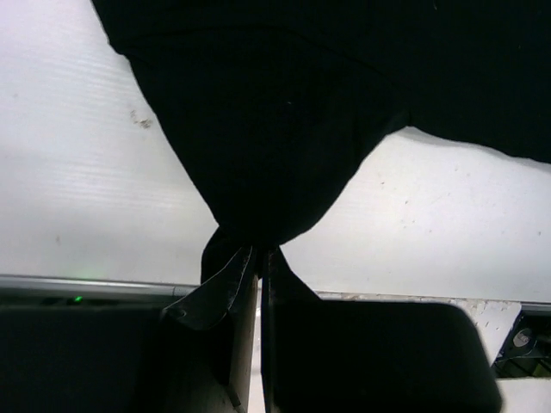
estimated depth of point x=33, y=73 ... 225 millimeters.
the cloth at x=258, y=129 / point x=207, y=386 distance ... 217 millimeters.
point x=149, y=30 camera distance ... 226 millimeters.
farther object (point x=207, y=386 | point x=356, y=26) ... Point x=356, y=26.
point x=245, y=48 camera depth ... 241 millimeters.
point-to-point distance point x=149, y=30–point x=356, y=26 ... 151 millimeters.
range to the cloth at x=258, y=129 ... 258 millimeters.
